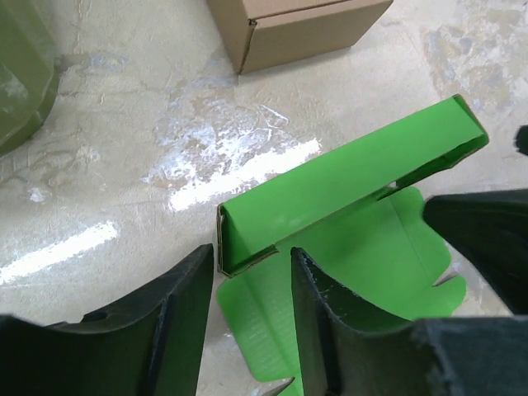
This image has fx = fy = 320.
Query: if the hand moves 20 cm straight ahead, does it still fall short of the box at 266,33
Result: no
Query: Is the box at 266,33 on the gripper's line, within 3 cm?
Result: no
